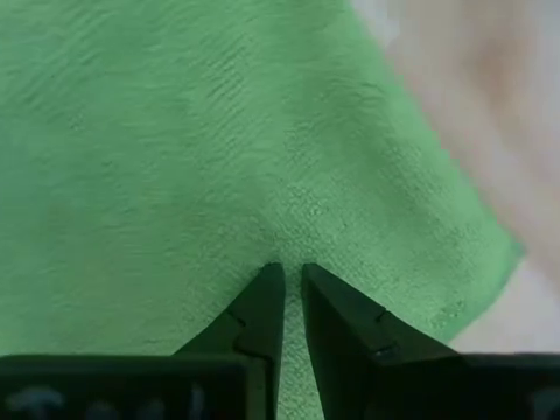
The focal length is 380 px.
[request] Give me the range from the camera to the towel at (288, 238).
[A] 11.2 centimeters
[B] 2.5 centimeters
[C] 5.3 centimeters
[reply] [A]
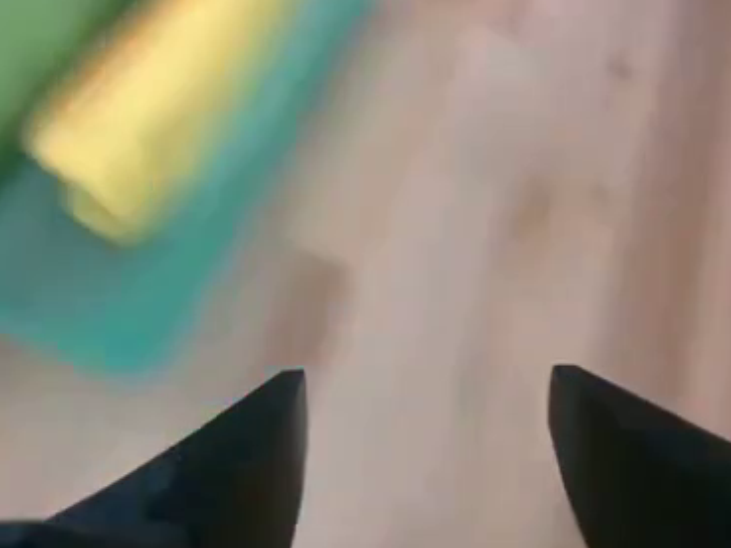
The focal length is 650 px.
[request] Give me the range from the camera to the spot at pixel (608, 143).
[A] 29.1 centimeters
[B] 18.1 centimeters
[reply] [A]
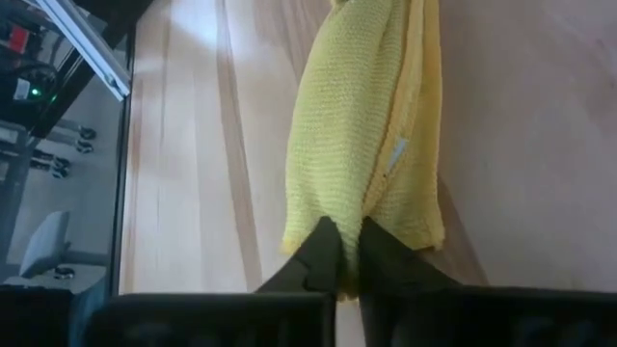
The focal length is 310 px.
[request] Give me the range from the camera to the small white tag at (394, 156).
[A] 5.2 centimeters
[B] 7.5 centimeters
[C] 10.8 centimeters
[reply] [C]
